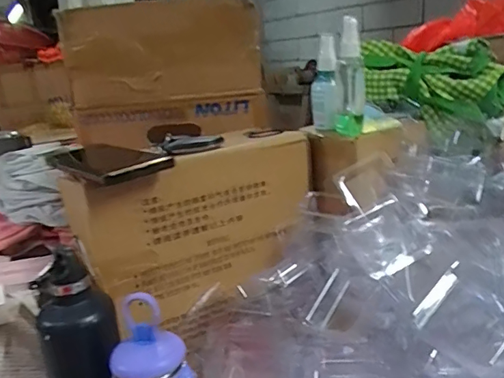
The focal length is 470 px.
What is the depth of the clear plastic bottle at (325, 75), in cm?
60.8
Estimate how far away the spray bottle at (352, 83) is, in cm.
58.0
